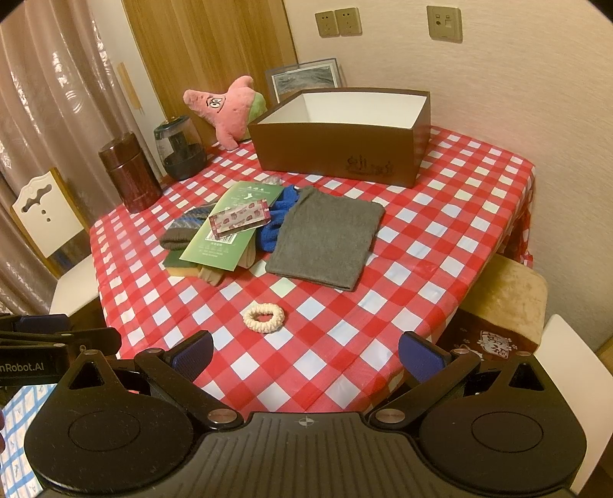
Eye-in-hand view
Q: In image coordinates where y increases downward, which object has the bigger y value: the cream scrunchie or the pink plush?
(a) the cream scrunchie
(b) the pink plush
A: a
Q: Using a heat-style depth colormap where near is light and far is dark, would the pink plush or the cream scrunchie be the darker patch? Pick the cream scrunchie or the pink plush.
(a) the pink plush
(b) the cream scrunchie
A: a
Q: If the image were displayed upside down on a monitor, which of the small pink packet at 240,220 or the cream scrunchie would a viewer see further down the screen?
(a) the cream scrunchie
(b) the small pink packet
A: b
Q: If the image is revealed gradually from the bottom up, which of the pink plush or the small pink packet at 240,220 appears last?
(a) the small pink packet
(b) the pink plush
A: b
